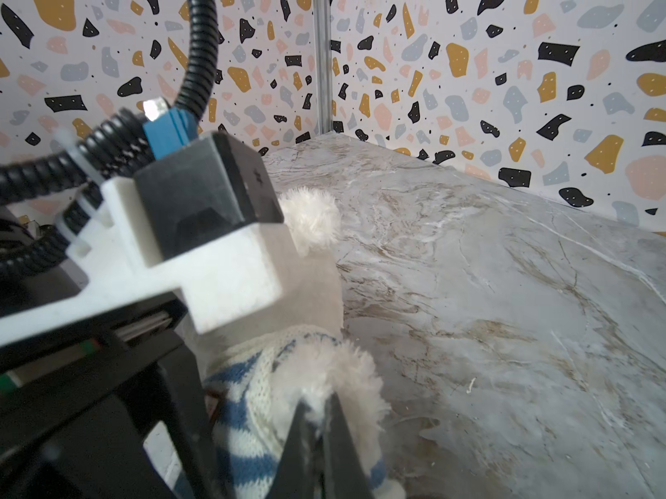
[request] How far into the scene is the point at (176, 244), counting from the camera?
[reply] 71 millimeters
[request] Estimate how far from the lens the blue-and-white striped shirt at (244, 436) is.
[reply] 101 millimeters
[request] how far away is the point at (297, 474) from the camera in this shot
[reply] 62 millimeters
[request] At what distance from the camera does the point at (147, 246) appear?
[reply] 71 millimeters
[request] How much is the distance from the point at (176, 244) to the blue-and-white striped shirt at (244, 436)?
[reply] 71 millimeters
[request] How far is the point at (604, 356) from me, looking through this camera?
[reply] 289 millimeters
